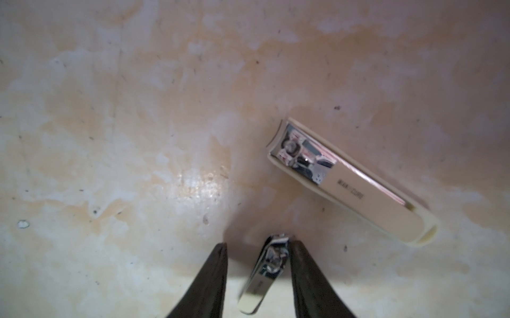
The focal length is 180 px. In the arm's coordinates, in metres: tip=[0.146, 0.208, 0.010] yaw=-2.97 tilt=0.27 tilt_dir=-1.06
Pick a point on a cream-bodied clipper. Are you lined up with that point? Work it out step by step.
Cream-bodied clipper: pixel (355, 181)
Spot straight below the gripper: (255, 255)
Offset right in the picture ≈ 0.042 m
Offset up in the picture ≈ 0.045 m
Picture right, in the arm's axes = (cos(yaw), sin(yaw)) = (cos(-2.97), sin(-2.97)) = (-0.985, -0.171)
Picture up, in the arm's axes = (-sin(yaw), cos(yaw)) = (0.171, -0.985)
Move = offset right × picture right + offset up × picture up = 0.042 × (-0.985, -0.171) + 0.045 × (0.171, -0.985) = (-0.034, -0.052) m
Target = tip + move = (0.146, 0.208) + (-0.034, -0.052) = (0.112, 0.156) m
Length of the move = √((-0.034)² + (-0.052)²) = 0.062 m
Lined up (within 0.02 m)? 0.062 ≥ 0.02, so no
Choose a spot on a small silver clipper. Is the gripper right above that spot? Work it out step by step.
Small silver clipper: pixel (269, 266)
Spot straight below the gripper: (255, 255)
Offset right in the picture ≈ 0.008 m
Offset up in the picture ≈ -0.001 m
Picture right, in the arm's axes = (cos(yaw), sin(yaw)) = (cos(-2.97), sin(-2.97)) = (-0.985, -0.171)
Picture up, in the arm's axes = (-sin(yaw), cos(yaw)) = (0.171, -0.985)
Move = offset right × picture right + offset up × picture up = 0.008 × (-0.985, -0.171) + (-0.001) × (0.171, -0.985) = (-0.008, 0.000) m
Target = tip + move = (0.146, 0.208) + (-0.008, 0.000) = (0.138, 0.208) m
Length of the move = √((-0.008)² + 0.000²) = 0.008 m
Lined up (within 0.02 m)? 0.008 < 0.02, so yes
